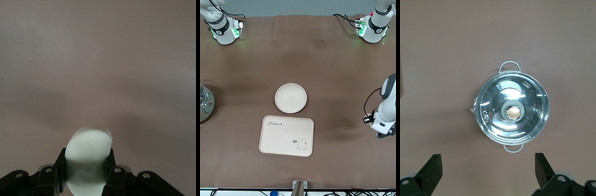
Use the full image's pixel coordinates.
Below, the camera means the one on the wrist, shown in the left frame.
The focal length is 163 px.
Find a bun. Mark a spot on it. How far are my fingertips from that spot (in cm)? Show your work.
Where the fingertips would meet: at (86, 163), depth ≈ 16.4 cm
Bun: at (87, 157), depth ≈ 13.5 cm
Ahead = object depth − fingertip depth = 13.5 − 16.4 = -2.9 cm
Right of the fingertips ≈ 0.2 cm
Down from the fingertips ≈ -1.6 cm
Total distance = √(ahead² + right² + down²) = √((-2.9)² + 0.2² + (-1.6)²) = 3.3 cm
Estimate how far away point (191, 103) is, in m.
0.257
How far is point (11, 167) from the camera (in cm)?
31.2
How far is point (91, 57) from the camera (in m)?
0.254
